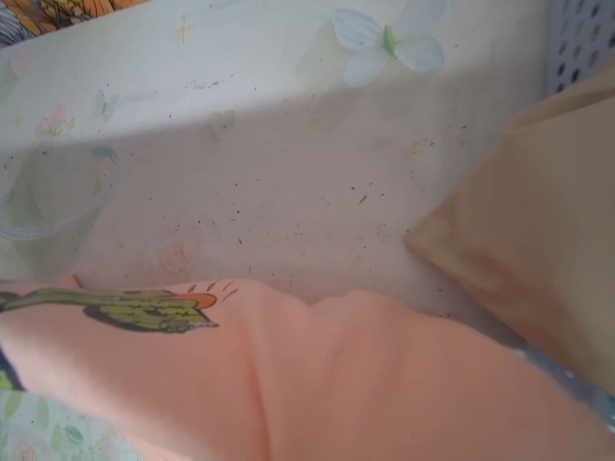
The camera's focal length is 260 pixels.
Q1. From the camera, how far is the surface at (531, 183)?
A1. 15.1 cm

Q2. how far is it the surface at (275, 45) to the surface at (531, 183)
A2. 27.0 cm

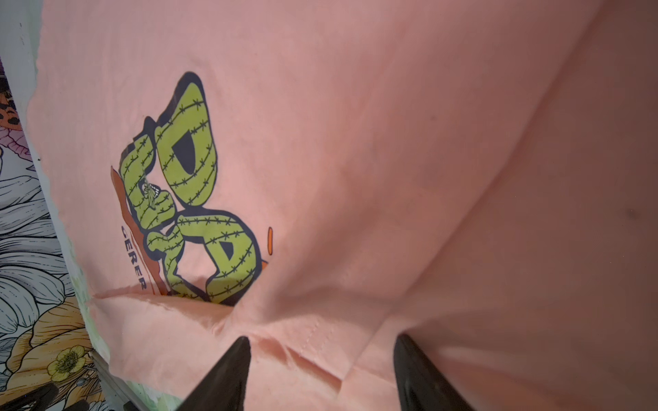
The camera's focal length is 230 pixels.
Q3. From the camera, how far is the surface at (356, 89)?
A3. 8.3 cm

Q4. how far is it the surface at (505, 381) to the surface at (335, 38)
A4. 12.7 cm

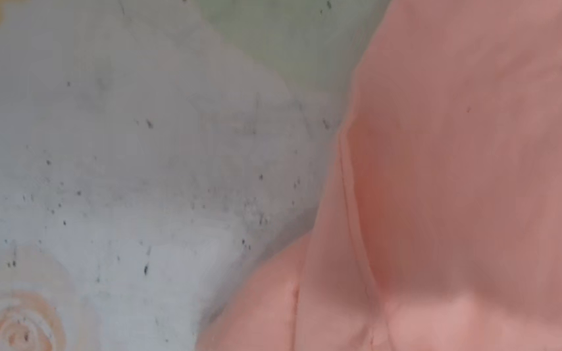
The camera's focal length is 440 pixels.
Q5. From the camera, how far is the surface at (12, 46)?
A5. 21.9 cm

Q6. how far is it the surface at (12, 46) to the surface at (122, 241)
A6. 8.9 cm

